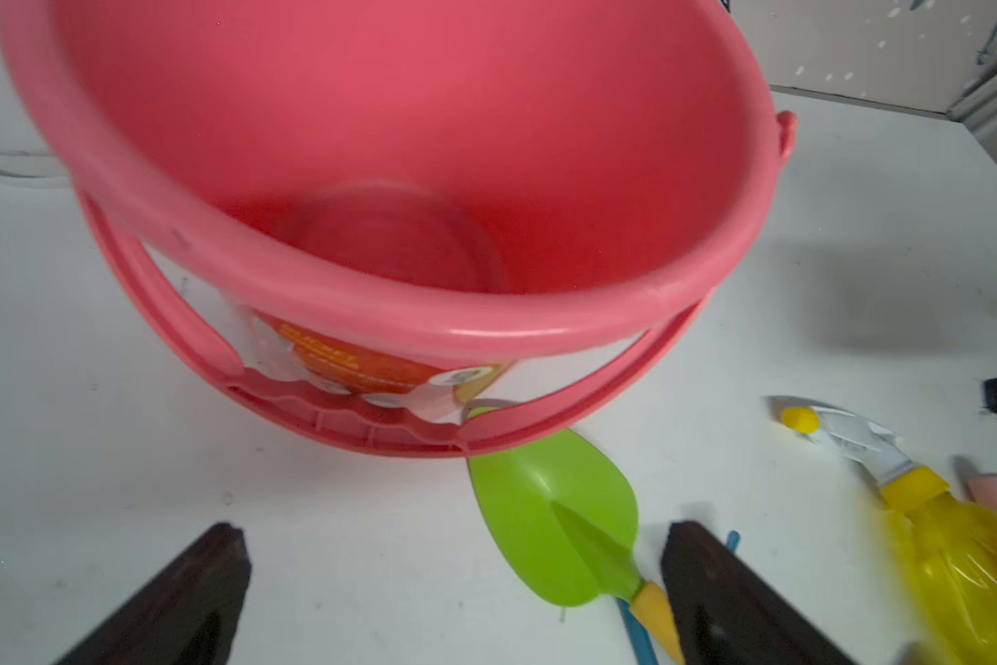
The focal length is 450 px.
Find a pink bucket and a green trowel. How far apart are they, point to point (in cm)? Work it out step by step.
Pink bucket: pixel (423, 111), depth ≈ 26.6 cm
Green trowel: pixel (557, 501), depth ≈ 24.5 cm
Offset across the image ≈ 21.8 cm
Depth offset = 26.6 - 24.5 = 2.1 cm
Straight-line distance = √(offset across the image² + depth offset²) = √(21.8² + 2.1²) = 21.9 cm
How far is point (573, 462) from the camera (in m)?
0.256
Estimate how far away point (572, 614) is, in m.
0.223
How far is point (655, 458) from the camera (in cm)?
27.3
